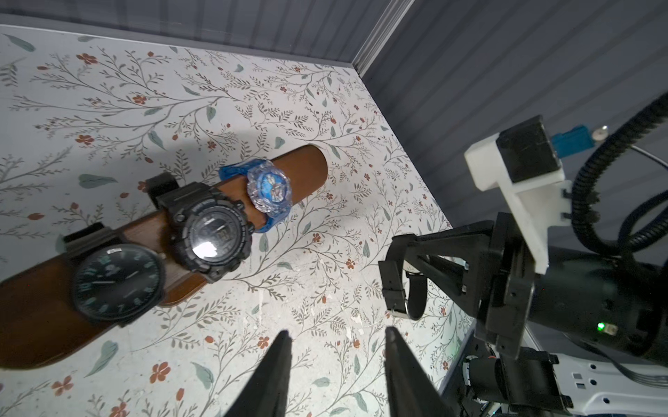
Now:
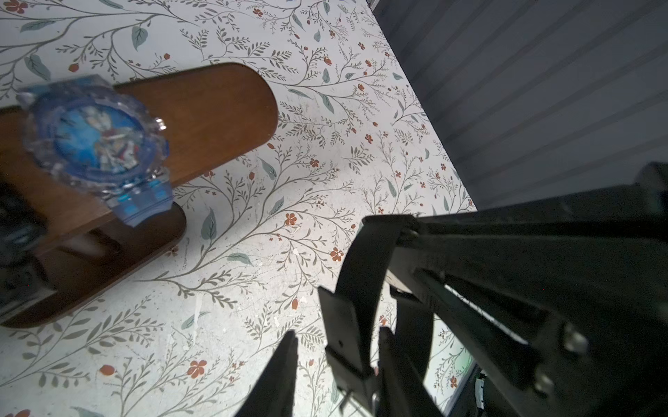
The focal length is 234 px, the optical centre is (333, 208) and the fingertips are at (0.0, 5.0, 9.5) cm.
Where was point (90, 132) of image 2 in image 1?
[269, 185]
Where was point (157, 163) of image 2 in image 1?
[290, 199]
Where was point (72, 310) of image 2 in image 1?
[186, 298]
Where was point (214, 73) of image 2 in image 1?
[301, 151]
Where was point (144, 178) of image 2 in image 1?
[286, 206]
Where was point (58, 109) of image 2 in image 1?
[260, 177]
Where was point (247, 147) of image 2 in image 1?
[312, 189]
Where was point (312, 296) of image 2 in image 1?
[336, 294]
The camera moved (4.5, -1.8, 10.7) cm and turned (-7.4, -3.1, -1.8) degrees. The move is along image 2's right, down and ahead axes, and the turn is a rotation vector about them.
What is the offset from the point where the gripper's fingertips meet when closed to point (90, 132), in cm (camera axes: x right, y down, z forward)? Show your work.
Same point in image 1: (269, 185)
Lens distortion: small
With the camera's turn undone = (269, 185) rotated by (7.4, 3.1, 1.8) degrees = (282, 153)
Shift in x = 282 − 90 = 192 px
Pixels from centre = 282 − 333 = -51 px
Depth = (focal length × move right − pixels from centre × move ahead) / shift = (234 × 4.5 − (-51) × 10.7) / 192 = (1053 − (-545.7)) / 192 = 1598.7 / 192 = 8.3 cm
Right of the camera ≈ -8.7 cm
Down from the camera ≈ -2.5 cm
Offset = (right, down, depth) − fingertips = (-8.7, -2.5, 8.3) − (0.0, 5.0, 9.5) = (-8.7, -7.5, -1.2) cm
Would closing now pinch that exact spot? no
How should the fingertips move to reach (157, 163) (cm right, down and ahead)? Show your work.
Same point in image 1: (290, 199)
Lens distortion: small
With the camera's turn undone = (290, 199) rotated by (7.4, 3.1, 1.8) degrees = (303, 167)
Shift in x = 303 − 157 = 146 px
Pixels from centre = 303 − 333 = -30 px
Depth = (focal length × move right − pixels from centre × move ahead) / shift = (234 × 4.5 − (-30) × 10.7) / 146 = (1053 − (-321)) / 146 = 1374 / 146 = 9.4 cm
Right of the camera = (x − centre x) × depth / focal length = (157 − 333) × 9.4 / 234 = -7.1 cm
Down from the camera = (y − centre y) × depth / focal length = (163 − 208) × 9.4 / 234 = -1.8 cm
Offset = (right, down, depth) − fingertips = (-7.1, -1.8, 9.4) − (0.0, 5.0, 9.5) = (-7.1, -6.8, -0.1) cm
Would closing now pinch that exact spot? no
